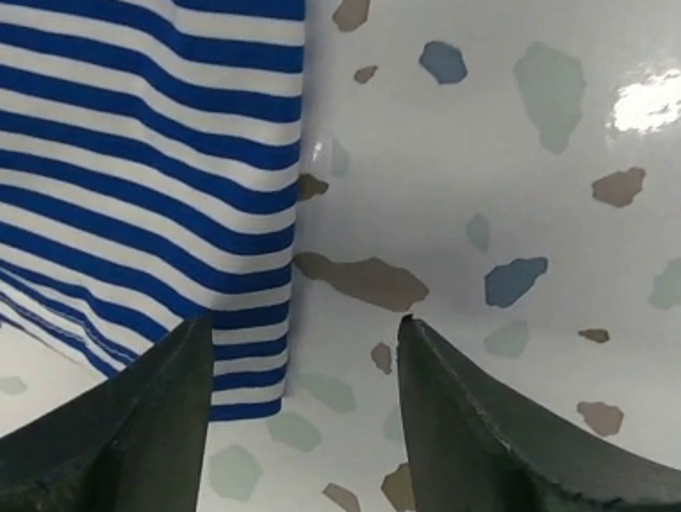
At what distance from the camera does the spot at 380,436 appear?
It's about 7.1 in away.

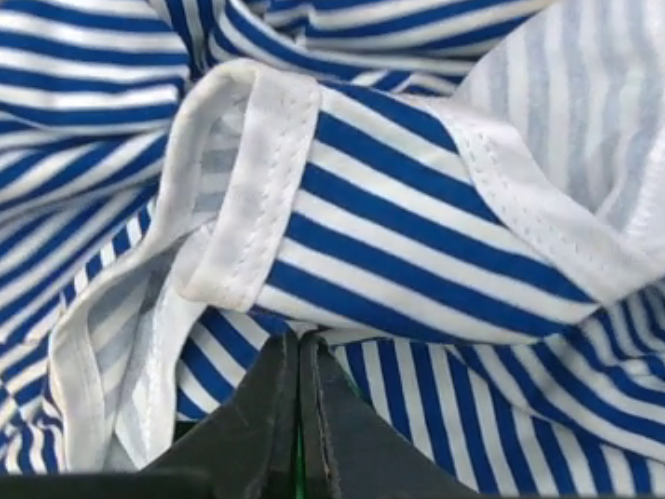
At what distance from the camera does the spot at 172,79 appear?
It's about 7.9 in away.

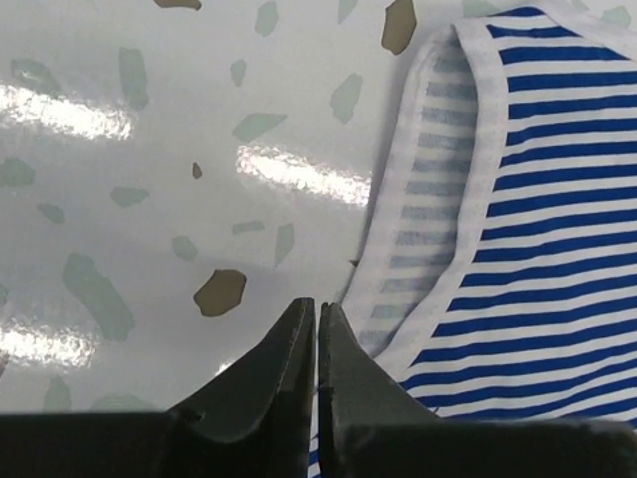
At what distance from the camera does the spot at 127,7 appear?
It's about 6.4 in away.

